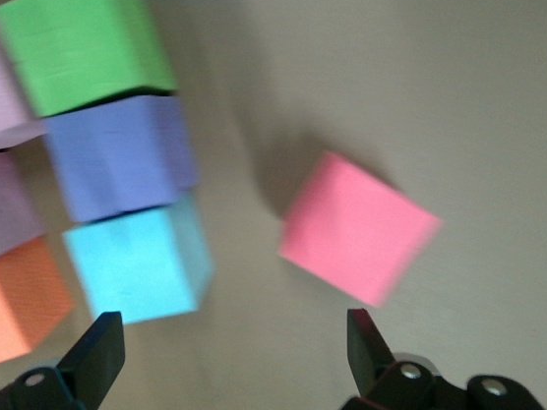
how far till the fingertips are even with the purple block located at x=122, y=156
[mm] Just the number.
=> 46
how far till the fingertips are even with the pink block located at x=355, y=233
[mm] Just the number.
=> 40
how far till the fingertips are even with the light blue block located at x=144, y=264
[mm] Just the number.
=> 46
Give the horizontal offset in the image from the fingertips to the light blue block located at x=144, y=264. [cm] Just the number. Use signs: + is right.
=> -5.3
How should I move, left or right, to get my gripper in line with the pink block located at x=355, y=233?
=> right
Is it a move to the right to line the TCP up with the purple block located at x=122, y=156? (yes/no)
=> no
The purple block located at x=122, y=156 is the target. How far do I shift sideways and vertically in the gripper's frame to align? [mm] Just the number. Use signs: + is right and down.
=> (-62, -65)
